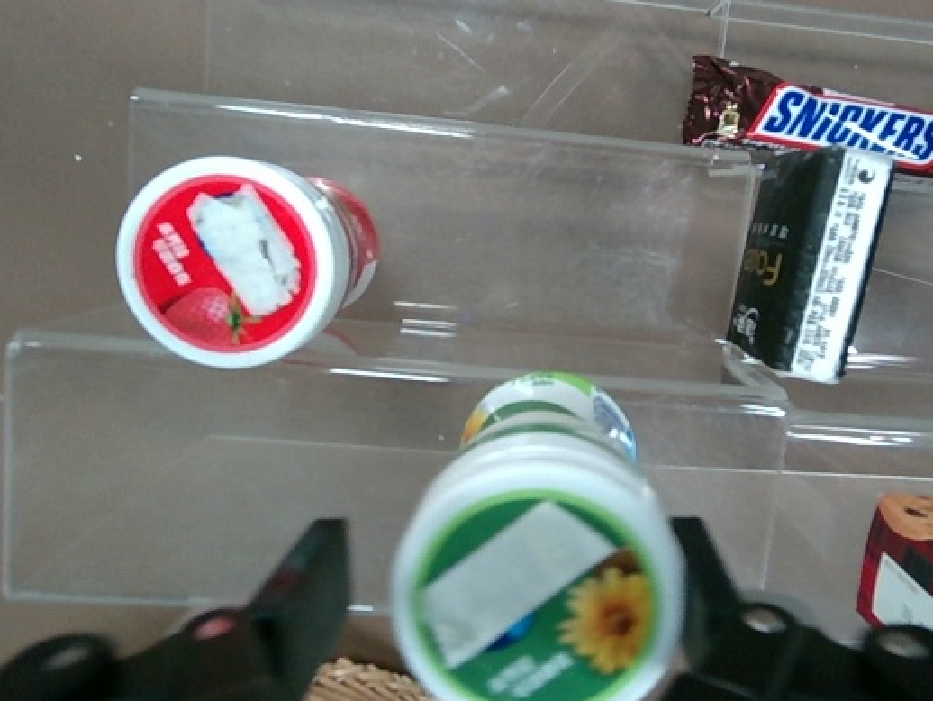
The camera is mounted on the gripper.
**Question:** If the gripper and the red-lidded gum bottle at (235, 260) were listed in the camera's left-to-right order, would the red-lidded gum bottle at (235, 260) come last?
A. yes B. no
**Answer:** B

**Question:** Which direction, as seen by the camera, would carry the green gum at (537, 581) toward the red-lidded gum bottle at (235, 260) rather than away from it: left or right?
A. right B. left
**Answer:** B

